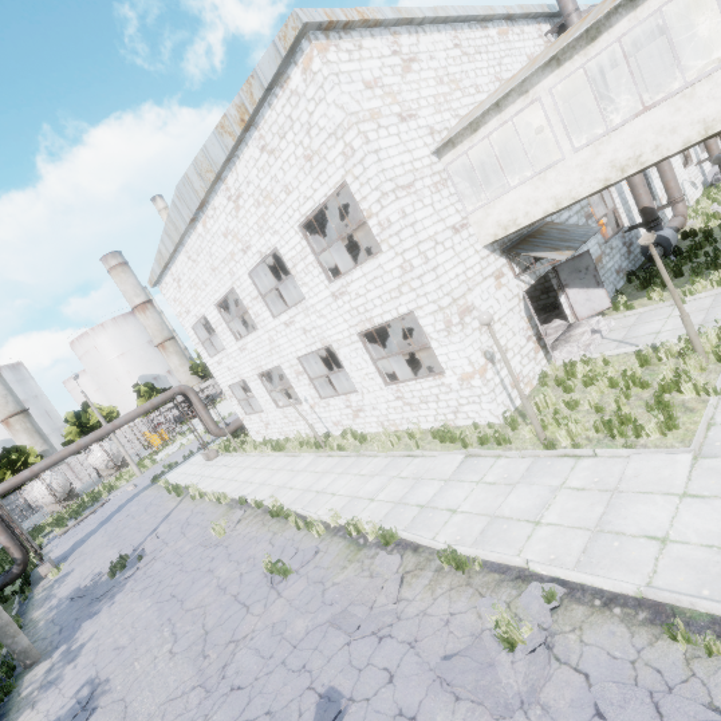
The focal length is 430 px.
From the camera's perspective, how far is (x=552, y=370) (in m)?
13.4

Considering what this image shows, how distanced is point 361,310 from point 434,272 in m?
3.16

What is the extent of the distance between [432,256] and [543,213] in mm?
3012

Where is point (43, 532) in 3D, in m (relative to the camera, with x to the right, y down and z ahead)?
(-27.65, 15.04, 36.46)

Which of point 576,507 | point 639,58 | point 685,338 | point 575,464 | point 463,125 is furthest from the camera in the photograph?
point 639,58

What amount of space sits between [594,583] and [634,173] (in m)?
9.03

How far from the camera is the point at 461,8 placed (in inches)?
556

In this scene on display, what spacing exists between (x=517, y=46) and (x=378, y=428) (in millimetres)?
15132

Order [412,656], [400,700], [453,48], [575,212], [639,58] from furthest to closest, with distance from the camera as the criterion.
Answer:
1. [639,58]
2. [575,212]
3. [453,48]
4. [412,656]
5. [400,700]

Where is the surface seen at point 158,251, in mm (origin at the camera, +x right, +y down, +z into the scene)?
(-10248, -5510, 21845)

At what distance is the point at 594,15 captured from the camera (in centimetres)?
929

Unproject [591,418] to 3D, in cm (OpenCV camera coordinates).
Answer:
(539, 137, 1003)

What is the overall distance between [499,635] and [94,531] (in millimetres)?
28713

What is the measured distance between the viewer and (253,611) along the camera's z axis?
9618 mm

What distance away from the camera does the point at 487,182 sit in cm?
1885

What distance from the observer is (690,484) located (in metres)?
6.86

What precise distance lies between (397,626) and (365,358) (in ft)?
29.9

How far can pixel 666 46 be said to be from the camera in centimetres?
2981

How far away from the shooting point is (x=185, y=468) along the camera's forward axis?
30292mm

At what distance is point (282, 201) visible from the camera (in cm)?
1399

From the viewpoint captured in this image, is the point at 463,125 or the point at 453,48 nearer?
the point at 463,125

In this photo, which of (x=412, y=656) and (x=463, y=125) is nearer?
(x=412, y=656)

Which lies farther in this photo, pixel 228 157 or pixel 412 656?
pixel 228 157
